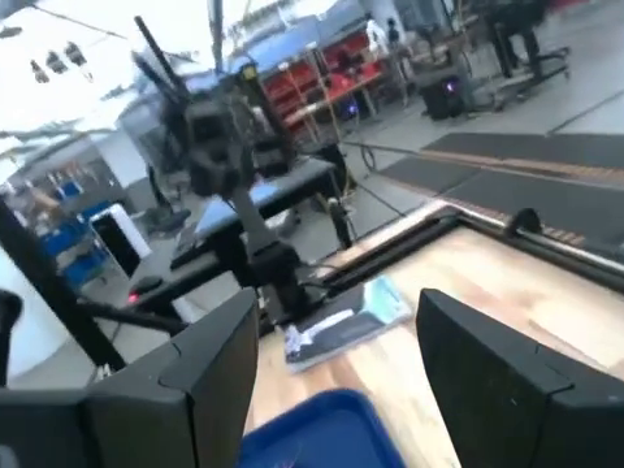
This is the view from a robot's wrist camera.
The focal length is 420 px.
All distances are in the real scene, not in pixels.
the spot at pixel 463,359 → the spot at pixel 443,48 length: 5.66m
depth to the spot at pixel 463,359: 0.08m
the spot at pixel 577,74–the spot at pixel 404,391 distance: 5.29m
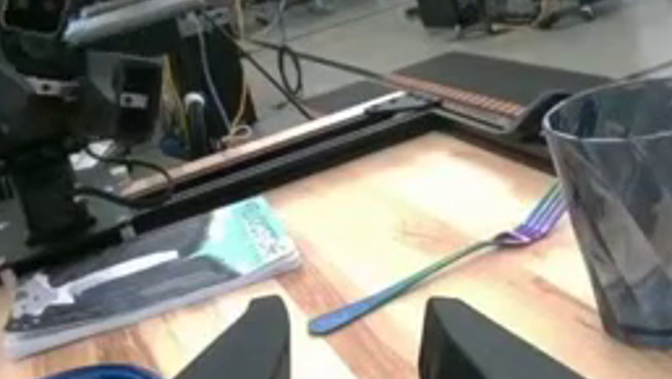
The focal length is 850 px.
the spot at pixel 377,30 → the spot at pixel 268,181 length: 4.43m
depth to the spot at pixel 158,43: 1.26m
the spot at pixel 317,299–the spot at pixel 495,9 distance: 4.59m
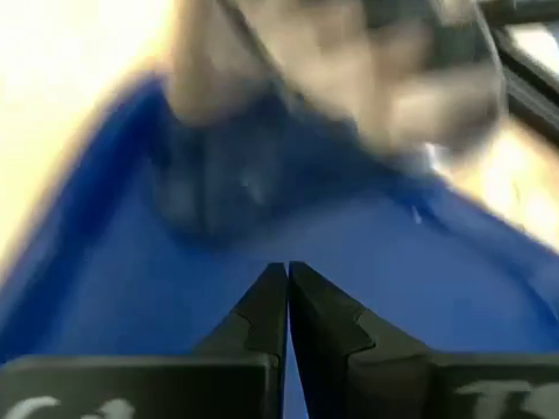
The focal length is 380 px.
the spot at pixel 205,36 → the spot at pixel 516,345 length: 0.27m
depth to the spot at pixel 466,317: 0.24m
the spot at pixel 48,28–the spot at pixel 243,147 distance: 0.11m
